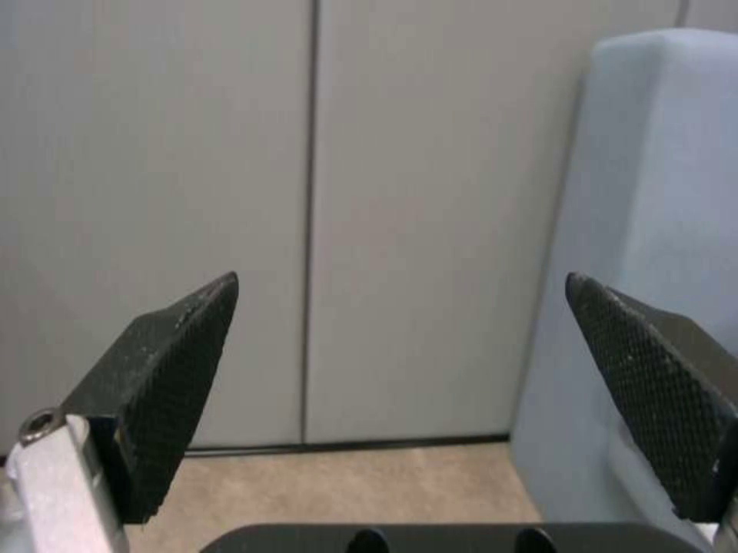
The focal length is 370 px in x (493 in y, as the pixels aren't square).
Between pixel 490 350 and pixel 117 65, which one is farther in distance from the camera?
pixel 490 350

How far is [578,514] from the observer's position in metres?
0.565

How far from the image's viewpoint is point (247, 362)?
0.641 meters

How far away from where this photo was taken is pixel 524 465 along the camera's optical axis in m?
0.704

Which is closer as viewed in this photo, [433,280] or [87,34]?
[87,34]

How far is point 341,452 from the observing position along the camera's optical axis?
732 mm

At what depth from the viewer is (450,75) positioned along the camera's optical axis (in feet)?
1.769

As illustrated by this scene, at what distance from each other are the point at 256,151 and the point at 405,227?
0.790 ft

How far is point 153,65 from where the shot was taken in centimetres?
47.7

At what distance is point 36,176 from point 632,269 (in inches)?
31.18

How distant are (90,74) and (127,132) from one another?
0.202 ft

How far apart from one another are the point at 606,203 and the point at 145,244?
0.670 m

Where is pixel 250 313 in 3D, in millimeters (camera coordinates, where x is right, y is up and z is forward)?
(-196, -47, 612)

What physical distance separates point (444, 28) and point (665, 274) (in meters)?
0.373

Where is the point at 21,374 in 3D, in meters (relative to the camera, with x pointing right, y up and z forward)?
(-0.543, -0.116, 0.582)

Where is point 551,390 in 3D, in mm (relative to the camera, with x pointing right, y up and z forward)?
(306, -147, 638)

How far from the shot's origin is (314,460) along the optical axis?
28.02 inches

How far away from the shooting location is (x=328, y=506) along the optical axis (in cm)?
63.7

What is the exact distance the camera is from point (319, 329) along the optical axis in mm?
641

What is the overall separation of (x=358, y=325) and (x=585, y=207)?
0.388m
